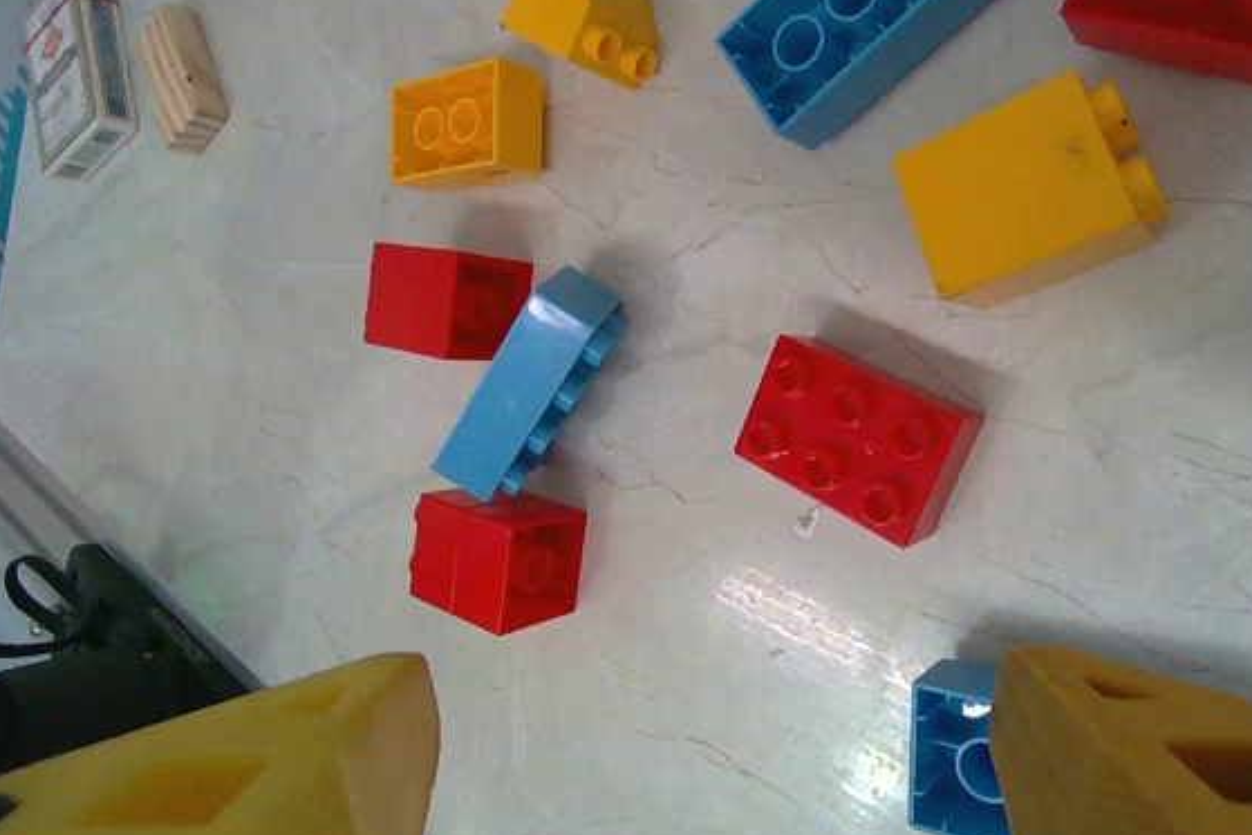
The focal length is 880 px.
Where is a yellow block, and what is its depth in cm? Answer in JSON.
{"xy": [1029, 195], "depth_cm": 16.6}
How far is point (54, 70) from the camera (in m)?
0.426
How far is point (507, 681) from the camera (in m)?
0.282
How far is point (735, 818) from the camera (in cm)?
23.6
